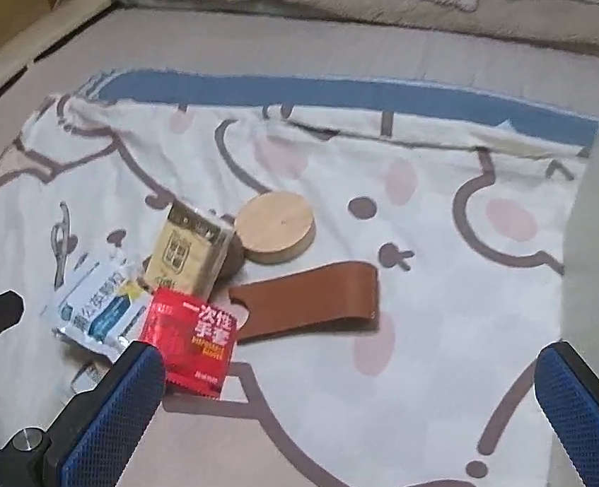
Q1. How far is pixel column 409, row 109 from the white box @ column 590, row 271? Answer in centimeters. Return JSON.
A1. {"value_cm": 26.3}

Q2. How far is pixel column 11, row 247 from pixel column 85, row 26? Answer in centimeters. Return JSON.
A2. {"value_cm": 60.3}

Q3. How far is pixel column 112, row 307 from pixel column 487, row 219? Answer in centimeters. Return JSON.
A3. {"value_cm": 28.4}

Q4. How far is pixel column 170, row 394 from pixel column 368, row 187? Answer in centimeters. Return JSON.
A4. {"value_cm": 22.2}

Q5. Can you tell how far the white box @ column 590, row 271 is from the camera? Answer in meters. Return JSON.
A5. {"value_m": 0.215}

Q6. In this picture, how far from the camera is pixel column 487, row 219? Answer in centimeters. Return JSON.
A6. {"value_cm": 32.1}

